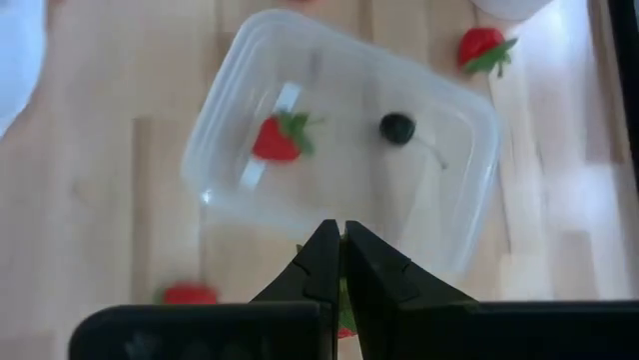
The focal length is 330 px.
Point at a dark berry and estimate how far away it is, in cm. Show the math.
Position in the image: (396, 127)
Edge pixels: (382, 121), (412, 136)
Span in the image = √((412 − 382)² + (136 − 121)²) = 34 px
Real span ≈ 2.4 cm
Depth = focal length × real span / span in the image = 330 × 2.4 / 34 = 23.3 cm
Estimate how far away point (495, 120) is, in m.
0.205
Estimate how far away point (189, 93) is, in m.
0.229
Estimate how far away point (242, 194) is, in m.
0.226
